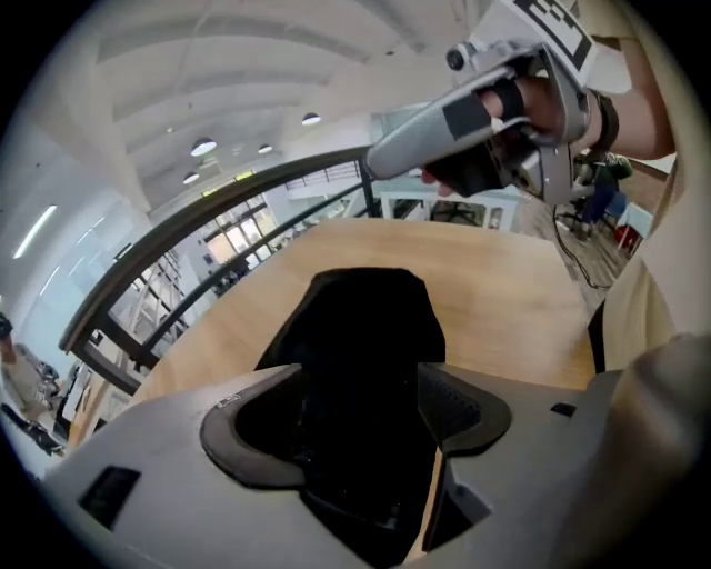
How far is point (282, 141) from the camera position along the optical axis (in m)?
5.106

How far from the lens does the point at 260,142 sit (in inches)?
183.25

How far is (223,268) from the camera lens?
49.0 cm

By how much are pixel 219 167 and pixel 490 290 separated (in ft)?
24.104

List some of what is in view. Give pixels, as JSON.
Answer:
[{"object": "bag", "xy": [366, 323]}]

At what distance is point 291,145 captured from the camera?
17.131ft

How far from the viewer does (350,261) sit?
0.404 metres

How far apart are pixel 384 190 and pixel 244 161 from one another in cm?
690.7

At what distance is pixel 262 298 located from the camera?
36.3cm

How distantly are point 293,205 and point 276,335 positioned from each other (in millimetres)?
8084

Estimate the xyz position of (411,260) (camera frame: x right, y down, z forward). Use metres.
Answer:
(0.114, -0.049, 0.363)

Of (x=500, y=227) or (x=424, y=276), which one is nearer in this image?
(x=424, y=276)

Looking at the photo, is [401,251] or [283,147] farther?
[283,147]

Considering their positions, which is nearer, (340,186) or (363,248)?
(363,248)

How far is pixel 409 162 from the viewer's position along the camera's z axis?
7.7 centimetres

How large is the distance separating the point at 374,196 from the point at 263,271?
1008 mm

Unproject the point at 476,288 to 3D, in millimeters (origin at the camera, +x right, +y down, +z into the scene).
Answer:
(206, 10, 266)

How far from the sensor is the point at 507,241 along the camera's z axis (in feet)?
1.150
